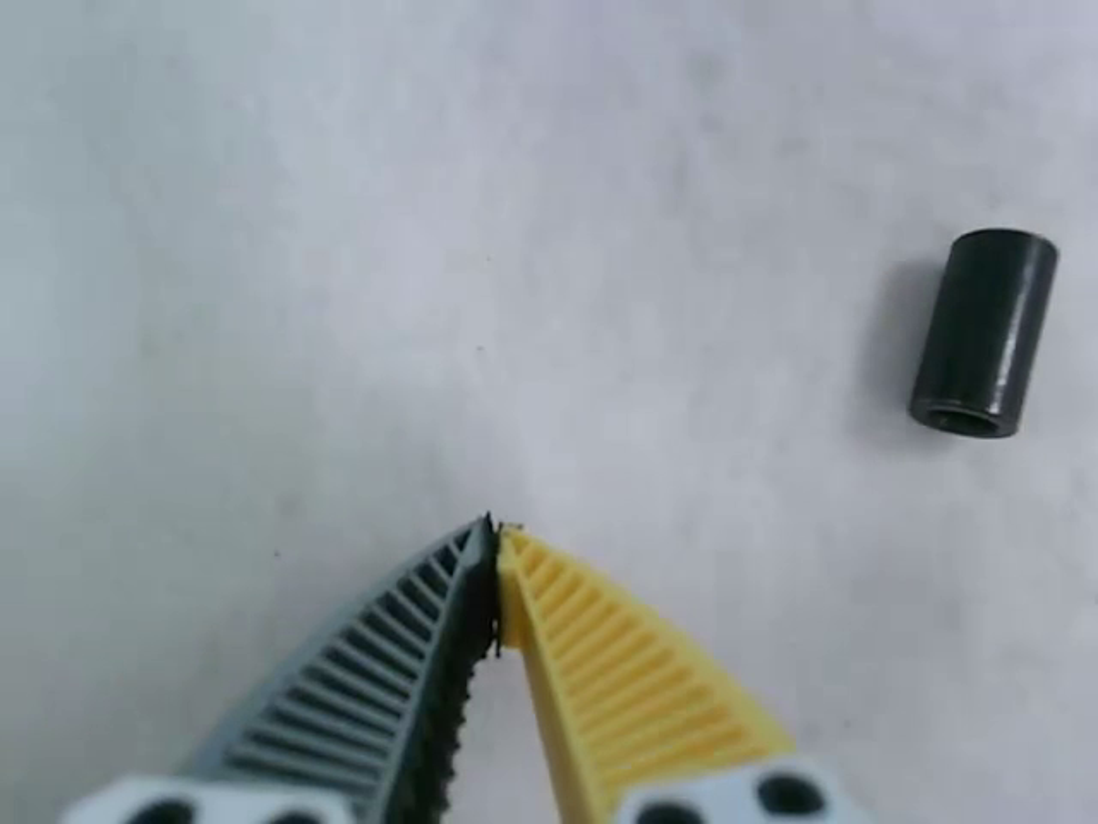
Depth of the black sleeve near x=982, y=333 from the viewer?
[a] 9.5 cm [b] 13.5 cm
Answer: b
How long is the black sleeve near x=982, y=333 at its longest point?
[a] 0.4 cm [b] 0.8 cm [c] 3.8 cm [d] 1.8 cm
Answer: c
